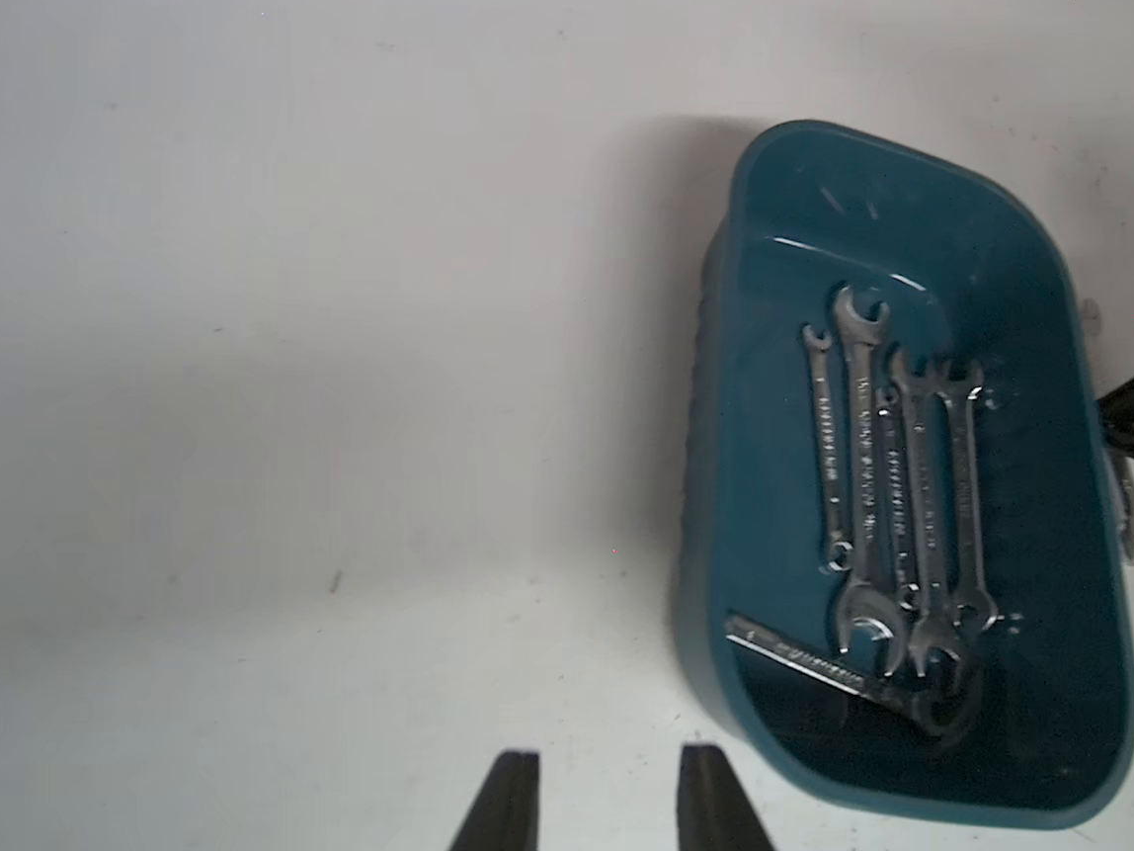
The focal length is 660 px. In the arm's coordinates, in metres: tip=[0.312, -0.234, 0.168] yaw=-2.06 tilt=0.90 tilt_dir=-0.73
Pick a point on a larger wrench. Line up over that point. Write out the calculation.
Larger wrench: pixel (865, 608)
Spot straight below the gripper: (490, 726)
Error right in the picture ≈ 0.152 m
Error up in the picture ≈ 0.040 m
Picture right, in the arm's axes = (cos(yaw), sin(yaw)) = (cos(-2.06), sin(-2.06)) = (-0.470, -0.883)
Picture up, in the arm's axes = (-sin(yaw), cos(yaw)) = (0.883, -0.470)
Move = error right × picture right + error up × picture up = 0.152 × (-0.470, -0.883) + 0.040 × (0.883, -0.470) = (-0.036, -0.153) m
Goal = tip + move = (0.312, -0.234) + (-0.036, -0.153) = (0.276, -0.387) m
Length of the move = √((-0.036)² + (-0.153)²) = 0.157 m
Lined up already (within 0.02 m)? 0.157 ≥ 0.02, so no
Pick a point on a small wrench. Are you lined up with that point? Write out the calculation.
Small wrench: pixel (813, 336)
Spot straight below the gripper: (490, 726)
Error right in the picture ≈ 0.144 m
Error up in the picture ≈ 0.160 m
Picture right, in the arm's axes = (cos(yaw), sin(yaw)) = (cos(-2.06), sin(-2.06)) = (-0.470, -0.883)
Picture up, in the arm's axes = (-sin(yaw), cos(yaw)) = (0.883, -0.470)
Move = error right × picture right + error up × picture up = 0.144 × (-0.470, -0.883) + 0.160 × (0.883, -0.470) = (0.074, -0.202) m
Goal = tip + move = (0.312, -0.234) + (0.074, -0.202) = (0.386, -0.436) m
Length of the move = √(0.074² + (-0.202)²) = 0.215 m
Lined up (within 0.02 m)? 0.215 ≥ 0.02, so no
